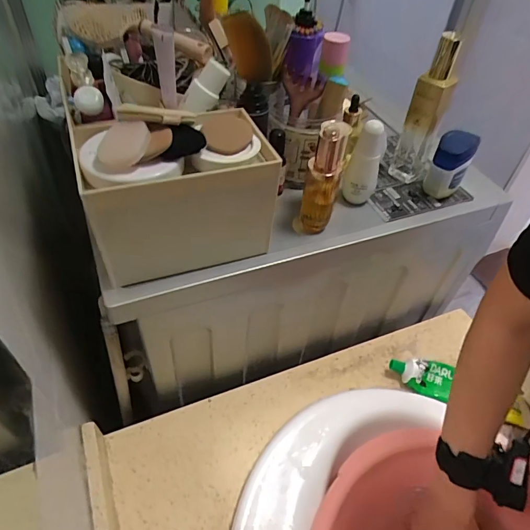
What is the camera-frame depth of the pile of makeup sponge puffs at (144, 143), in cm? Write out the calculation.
Edges: (96, 156), (204, 135)
Physical span across the line of sight ≈ 9.8 cm
Span in the image = √((204 - 96)² + (156 - 135)²) = 110 px
Focal length ≈ 410 px
Depth = focal length × physical span / span in the image = 410 × 9.8 / 110 = 36.5 cm
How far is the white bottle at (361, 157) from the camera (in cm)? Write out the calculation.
Edges: (379, 120), (351, 204)
Physical span across the line of sight ≈ 11.1 cm
Span in the image = √((379 - 351)² + (204 - 120)²) = 89 px
Depth = focal length × physical span / span in the image = 410 × 11.1 / 89 = 51.1 cm
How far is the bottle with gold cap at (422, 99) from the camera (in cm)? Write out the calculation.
Edges: (455, 32), (400, 181)
Physical span across the line of sight ≈ 21.1 cm
Span in the image = √((455 - 400)² + (181 - 32)²) = 159 px
Depth = focal length × physical span / span in the image = 410 × 21.1 / 159 = 54.4 cm
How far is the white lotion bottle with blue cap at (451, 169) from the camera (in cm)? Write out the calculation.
Edges: (465, 131), (434, 198)
Physical span across the line of sight ≈ 10.0 cm
Span in the image = √((465 - 434)² + (198 - 131)²) = 74 px
Depth = focal length × physical span / span in the image = 410 × 10.0 / 74 = 55.4 cm
